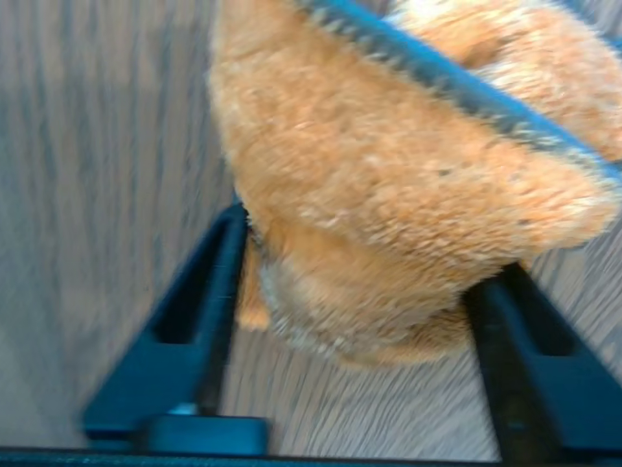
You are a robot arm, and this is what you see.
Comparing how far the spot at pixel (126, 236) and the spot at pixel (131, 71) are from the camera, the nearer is the spot at pixel (131, 71).
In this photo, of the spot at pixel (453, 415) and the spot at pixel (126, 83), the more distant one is the spot at pixel (453, 415).
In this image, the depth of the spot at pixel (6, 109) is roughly 4.6 inches.
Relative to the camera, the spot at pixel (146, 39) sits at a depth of 4.1 inches.
